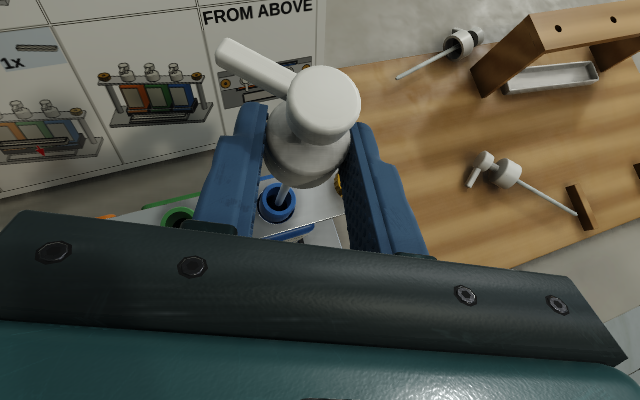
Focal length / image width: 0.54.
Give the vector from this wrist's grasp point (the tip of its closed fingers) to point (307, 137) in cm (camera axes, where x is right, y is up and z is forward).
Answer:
(0.3, -0.8, -3.8)

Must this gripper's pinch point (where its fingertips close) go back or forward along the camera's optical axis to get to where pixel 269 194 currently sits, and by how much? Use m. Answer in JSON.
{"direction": "forward", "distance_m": 0.102}

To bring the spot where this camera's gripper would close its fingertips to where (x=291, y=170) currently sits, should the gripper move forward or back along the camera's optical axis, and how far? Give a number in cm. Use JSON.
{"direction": "back", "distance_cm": 2.1}

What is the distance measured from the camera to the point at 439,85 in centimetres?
45.4

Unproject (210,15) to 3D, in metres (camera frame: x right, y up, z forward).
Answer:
(-0.087, 0.147, 0.281)

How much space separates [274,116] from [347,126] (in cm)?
3.6

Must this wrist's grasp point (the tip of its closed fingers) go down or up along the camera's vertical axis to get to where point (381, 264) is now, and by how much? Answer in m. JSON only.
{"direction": "down", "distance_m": 0.041}

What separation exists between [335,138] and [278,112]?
0.103 ft

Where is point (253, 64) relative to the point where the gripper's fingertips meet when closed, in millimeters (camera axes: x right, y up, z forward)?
(-13, 13, -44)

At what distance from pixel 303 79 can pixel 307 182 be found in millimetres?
43

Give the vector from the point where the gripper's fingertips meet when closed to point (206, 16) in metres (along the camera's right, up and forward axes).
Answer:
(-0.084, 0.118, 0.131)

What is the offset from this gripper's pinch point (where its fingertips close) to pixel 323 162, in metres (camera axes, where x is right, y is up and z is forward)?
(0.008, -0.014, -0.019)

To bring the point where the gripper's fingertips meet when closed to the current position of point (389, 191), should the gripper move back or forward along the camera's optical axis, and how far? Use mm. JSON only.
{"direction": "back", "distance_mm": 38}

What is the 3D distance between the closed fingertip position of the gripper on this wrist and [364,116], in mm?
285

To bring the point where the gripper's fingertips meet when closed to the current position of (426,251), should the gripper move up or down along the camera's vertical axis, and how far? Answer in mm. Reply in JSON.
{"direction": "down", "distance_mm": 42}

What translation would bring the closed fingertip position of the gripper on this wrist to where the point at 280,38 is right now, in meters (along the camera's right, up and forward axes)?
(-0.029, 0.117, 0.167)

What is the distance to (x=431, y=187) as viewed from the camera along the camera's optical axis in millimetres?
418

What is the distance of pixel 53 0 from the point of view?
0.777 feet

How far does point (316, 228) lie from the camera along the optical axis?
1.226ft

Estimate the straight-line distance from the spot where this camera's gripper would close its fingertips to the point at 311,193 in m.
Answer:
0.112
